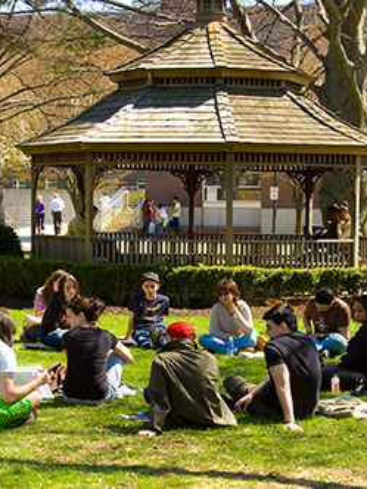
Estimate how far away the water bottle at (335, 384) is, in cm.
852.3
